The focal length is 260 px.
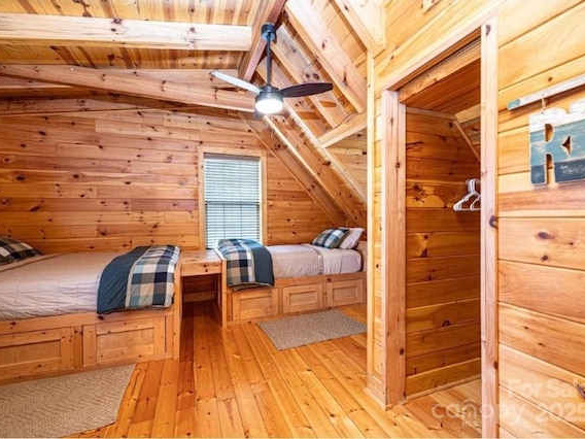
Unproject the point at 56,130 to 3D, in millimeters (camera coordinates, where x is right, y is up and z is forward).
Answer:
(-2836, 1065, 2983)

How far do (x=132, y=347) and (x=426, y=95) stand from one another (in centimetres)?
279

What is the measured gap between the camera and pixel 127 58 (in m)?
2.38

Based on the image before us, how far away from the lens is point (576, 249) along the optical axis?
81 centimetres

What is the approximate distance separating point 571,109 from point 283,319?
2.75m

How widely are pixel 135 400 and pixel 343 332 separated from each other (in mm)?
1836

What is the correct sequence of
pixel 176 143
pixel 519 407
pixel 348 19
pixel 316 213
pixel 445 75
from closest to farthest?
pixel 519 407 → pixel 445 75 → pixel 348 19 → pixel 176 143 → pixel 316 213

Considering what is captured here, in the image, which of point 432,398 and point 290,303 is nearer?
point 432,398

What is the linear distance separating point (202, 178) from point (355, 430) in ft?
10.4

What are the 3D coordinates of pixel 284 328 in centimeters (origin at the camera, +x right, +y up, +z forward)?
(-9, -115, 272)

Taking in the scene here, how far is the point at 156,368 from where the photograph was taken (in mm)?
2002

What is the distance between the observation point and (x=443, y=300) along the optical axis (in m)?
1.79

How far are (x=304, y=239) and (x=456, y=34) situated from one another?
324 centimetres

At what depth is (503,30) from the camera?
984 mm

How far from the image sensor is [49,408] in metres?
1.56

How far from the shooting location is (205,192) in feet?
11.9

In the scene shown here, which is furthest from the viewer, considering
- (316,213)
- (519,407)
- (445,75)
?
(316,213)

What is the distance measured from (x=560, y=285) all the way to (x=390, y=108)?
119 centimetres

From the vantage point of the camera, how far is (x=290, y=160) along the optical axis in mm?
3920

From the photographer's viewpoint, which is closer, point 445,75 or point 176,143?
point 445,75

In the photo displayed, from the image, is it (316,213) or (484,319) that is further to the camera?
(316,213)

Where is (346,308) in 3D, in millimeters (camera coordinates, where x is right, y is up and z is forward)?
(675, -1126, 3269)

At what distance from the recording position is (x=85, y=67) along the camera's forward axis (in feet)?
8.00
